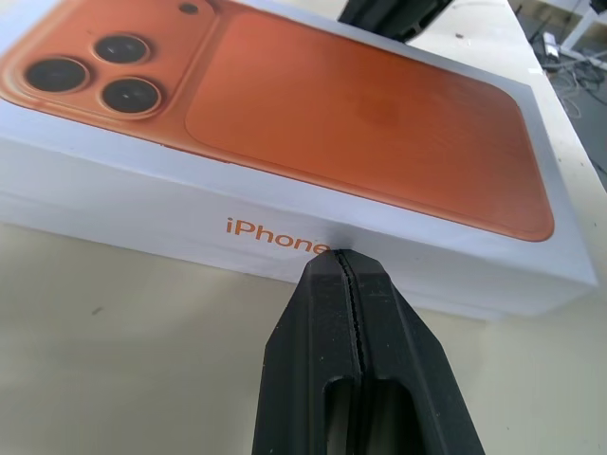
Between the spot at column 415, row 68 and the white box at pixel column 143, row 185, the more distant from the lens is the spot at column 415, row 68.
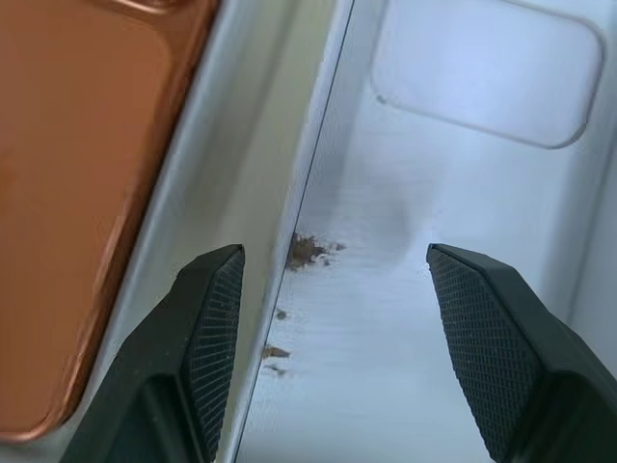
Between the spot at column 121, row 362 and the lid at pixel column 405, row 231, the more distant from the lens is the lid at pixel column 405, row 231.
